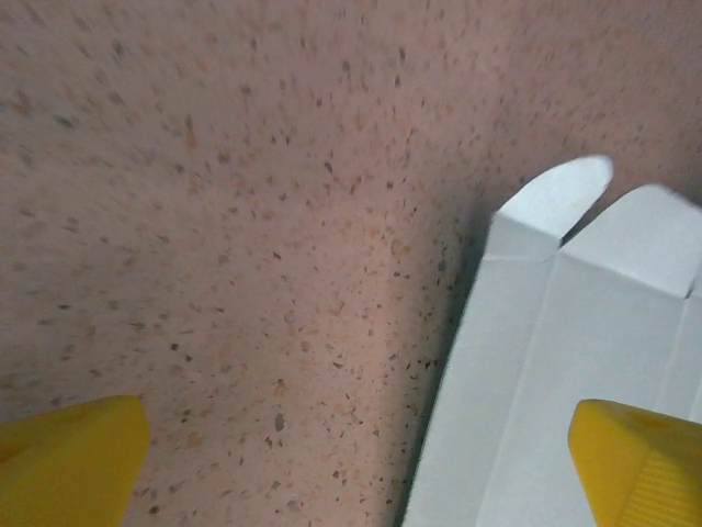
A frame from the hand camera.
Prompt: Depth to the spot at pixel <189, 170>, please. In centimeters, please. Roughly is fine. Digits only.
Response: 13

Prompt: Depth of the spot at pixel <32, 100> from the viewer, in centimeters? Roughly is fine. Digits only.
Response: 11

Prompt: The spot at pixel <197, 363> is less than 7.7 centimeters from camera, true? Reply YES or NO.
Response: NO

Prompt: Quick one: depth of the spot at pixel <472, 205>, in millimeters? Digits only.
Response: 181

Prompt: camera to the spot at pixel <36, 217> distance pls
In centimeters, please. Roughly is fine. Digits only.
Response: 11

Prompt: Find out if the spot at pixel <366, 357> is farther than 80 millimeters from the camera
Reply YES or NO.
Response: YES

